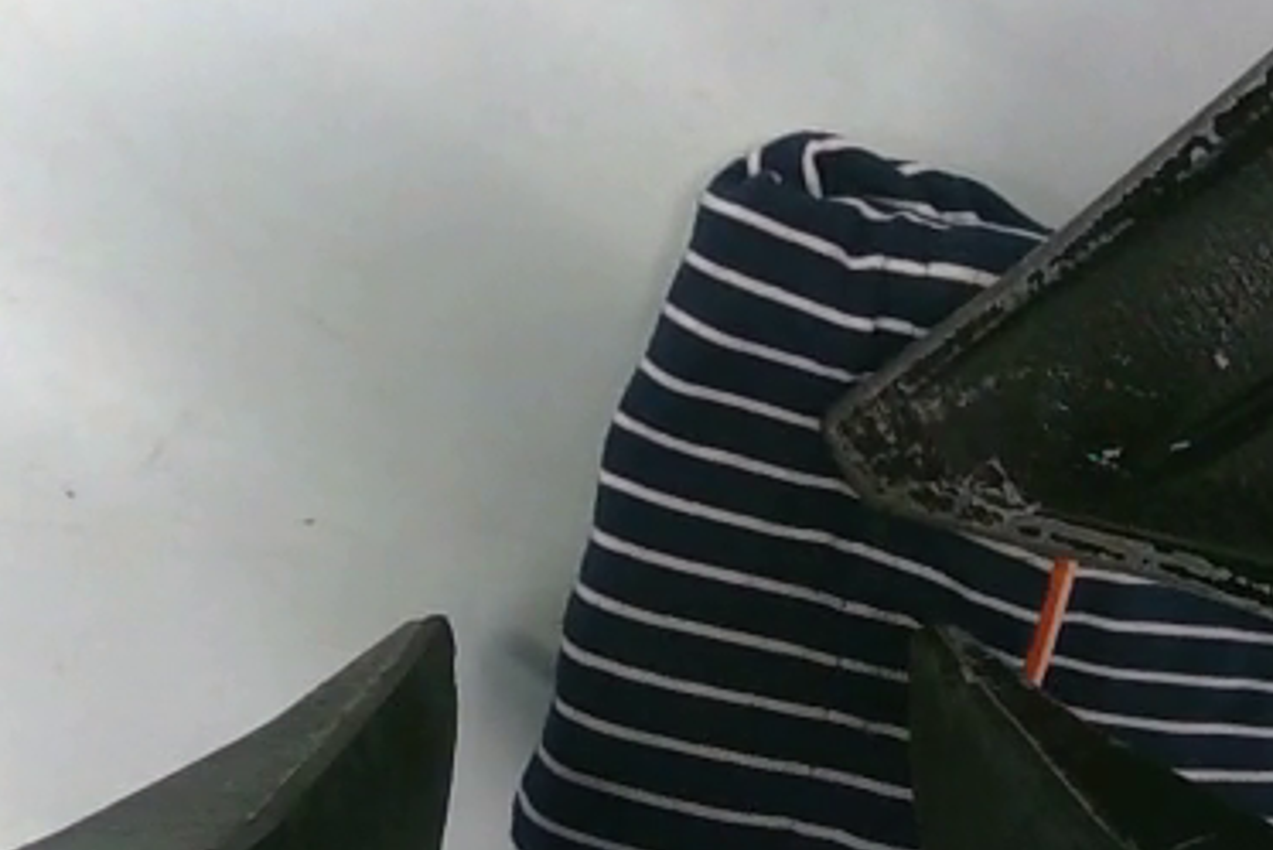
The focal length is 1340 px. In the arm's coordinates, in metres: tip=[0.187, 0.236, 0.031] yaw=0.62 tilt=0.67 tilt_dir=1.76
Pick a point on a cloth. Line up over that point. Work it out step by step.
Cloth: pixel (714, 810)
Going straight down, the gripper lands at: (657, 624)
Offset right in the picture: about 0.005 m
Offset up in the picture: about -0.023 m
Picture right, in the arm's axes = (cos(yaw), sin(yaw)) = (cos(0.62), sin(0.62)) = (0.814, 0.581)
Picture up, in the arm's axes = (-sin(yaw), cos(yaw)) = (-0.581, 0.814)
Move = offset right * picture right + offset up * picture up = 0.005 * (0.814, 0.581) + (-0.023) * (-0.581, 0.814) = (0.017, -0.016) m
Goal = tip + move = (0.187, 0.236) + (0.017, -0.016) = (0.204, 0.220) m
Distance to move = sqrt(0.017^2 + (-0.016)^2) = 0.023 m
Lined up before the move (within 0.02 m)? 0.023 >= 0.02, so no
